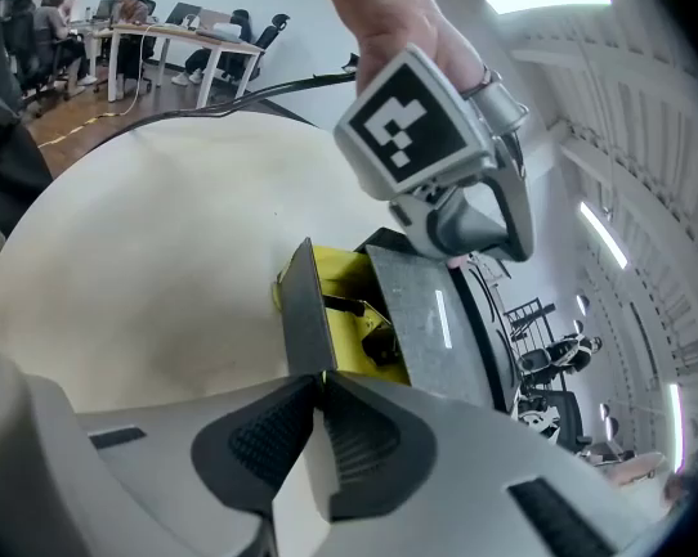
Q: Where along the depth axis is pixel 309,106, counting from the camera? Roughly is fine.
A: I'd say 2.09m.
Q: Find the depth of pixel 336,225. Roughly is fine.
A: Around 0.24m.
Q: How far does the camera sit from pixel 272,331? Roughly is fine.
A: 0.13m, roughly.
